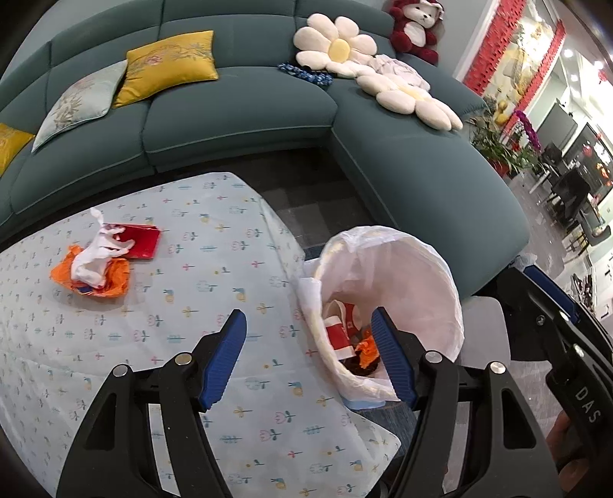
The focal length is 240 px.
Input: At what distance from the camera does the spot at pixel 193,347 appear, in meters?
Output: Approximately 0.241m.
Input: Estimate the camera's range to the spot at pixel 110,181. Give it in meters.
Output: 0.577m from the camera.
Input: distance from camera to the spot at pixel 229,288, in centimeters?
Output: Roughly 29.0cm from the viewpoint.
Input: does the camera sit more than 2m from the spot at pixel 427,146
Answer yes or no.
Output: No.
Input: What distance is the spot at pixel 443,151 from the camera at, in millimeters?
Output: Approximately 666mm.
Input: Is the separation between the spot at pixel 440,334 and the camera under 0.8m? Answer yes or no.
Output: Yes.
